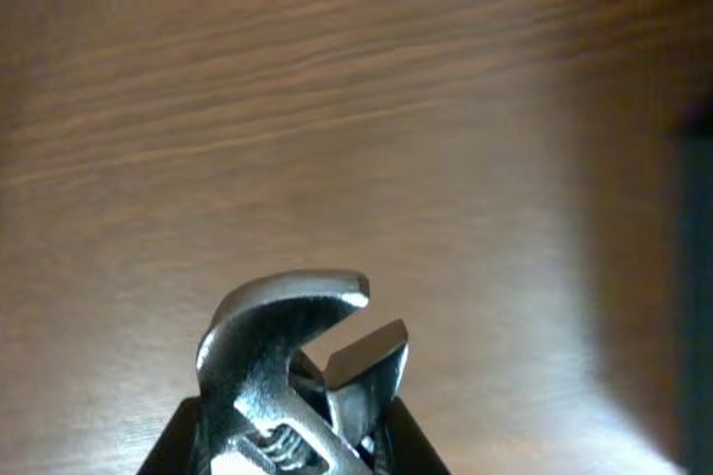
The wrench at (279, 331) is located 2.2 centimeters from the end effector's fingertips.
